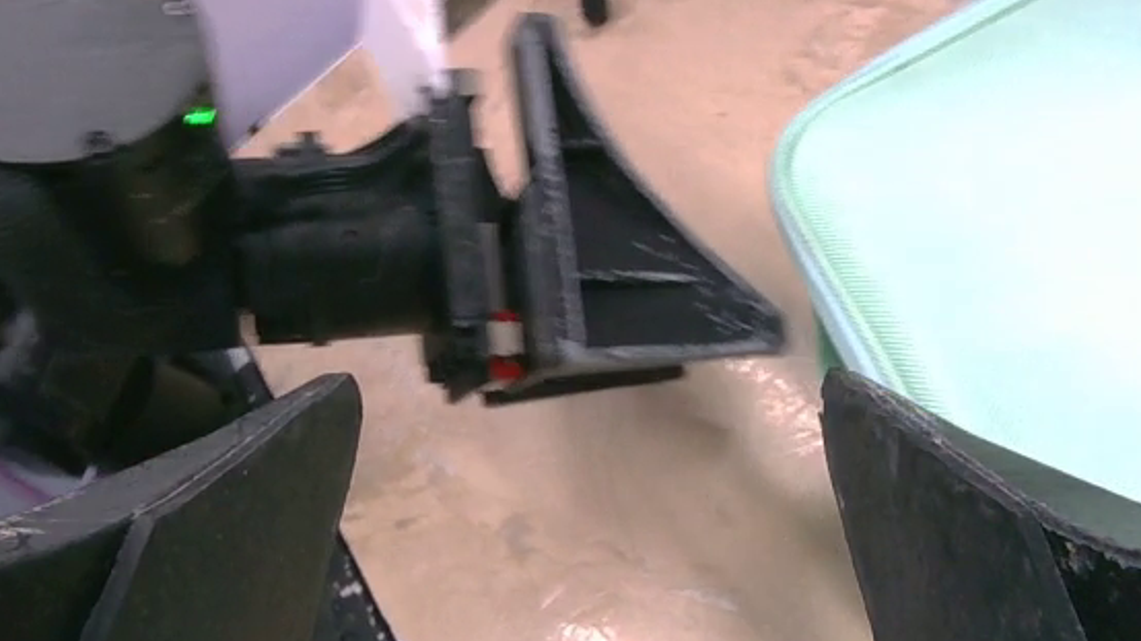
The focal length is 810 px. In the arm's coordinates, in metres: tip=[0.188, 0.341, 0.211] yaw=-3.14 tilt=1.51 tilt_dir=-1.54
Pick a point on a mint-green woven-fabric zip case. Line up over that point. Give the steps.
Mint-green woven-fabric zip case: at (981, 196)
Spot straight below the gripper: (798, 630)
Error right in the image ≈ 0.091 m
Error up in the image ≈ 0.096 m
Image right, in the arm's axes = (cos(yaw), sin(yaw)) = (cos(-3.14), sin(-3.14)) = (-1.000, -0.002)
Image up, in the arm's axes = (-sin(yaw), cos(yaw)) = (0.002, -1.000)
Move = error right × image right + error up × image up = 0.091 × (-1.000, -0.002) + 0.096 × (0.002, -1.000) = (-0.091, -0.096) m
Goal = tip + move = (0.188, 0.341) + (-0.091, -0.096) = (0.097, 0.245) m
Length of the move = √((-0.091)² + (-0.096)²) = 0.132 m
Already lined up (within 0.02 m)? 0.132 ≥ 0.02, so no
